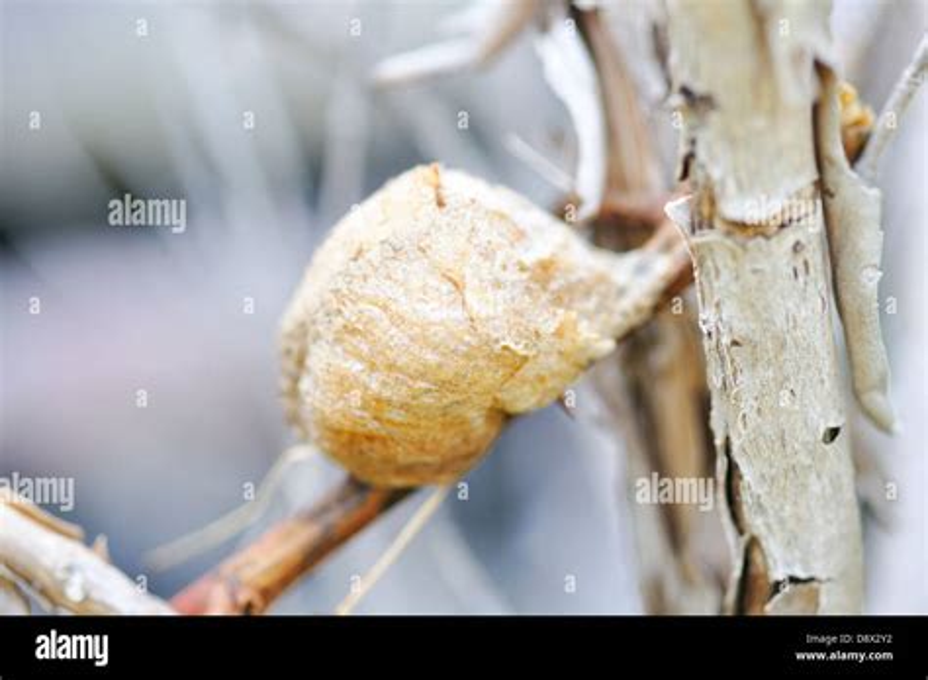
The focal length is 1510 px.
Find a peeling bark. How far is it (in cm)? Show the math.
Location: (852, 259)
Edge pixels: (825, 67), (883, 428)
Size in pixels = sqrt((883 - 825)**2 + (428 - 67)**2) = 366 px
Real size ~ 3.1 cm
Depth = focal length * real size / size in pixels = 1510 * 3.1 / 366 = 12.8 cm
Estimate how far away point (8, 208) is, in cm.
18.2
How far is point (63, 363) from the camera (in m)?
0.19
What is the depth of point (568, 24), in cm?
16.3
